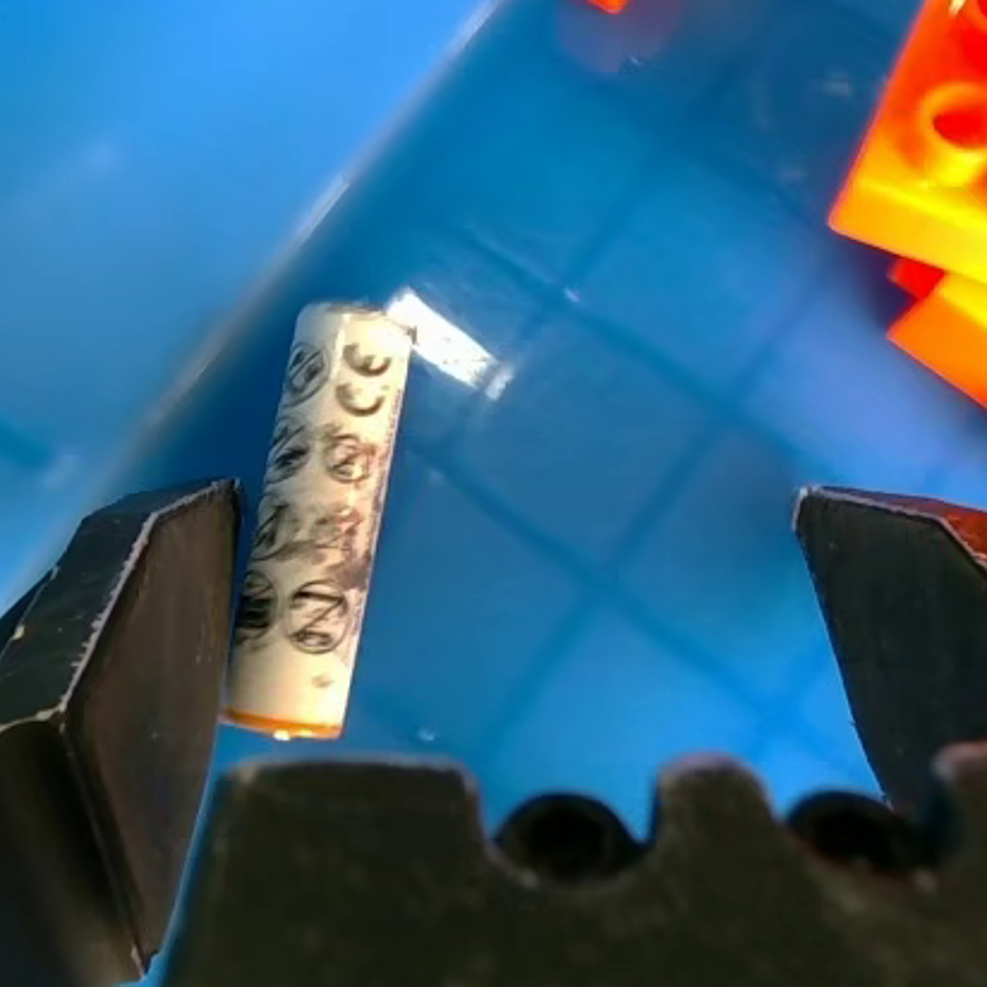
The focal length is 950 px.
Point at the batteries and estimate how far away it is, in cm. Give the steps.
Location: (315, 518)
Edges: (278, 736), (358, 305)
Span in pixels = √((358 - 278)² + (736 - 305)²) = 438 px
Real span ≈ 4.9 cm
Depth = focal length × real span / span in pixels = 950 × 4.9 / 438 = 10.6 cm
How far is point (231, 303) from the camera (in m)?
0.116
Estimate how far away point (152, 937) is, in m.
0.072
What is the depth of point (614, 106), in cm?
12.6
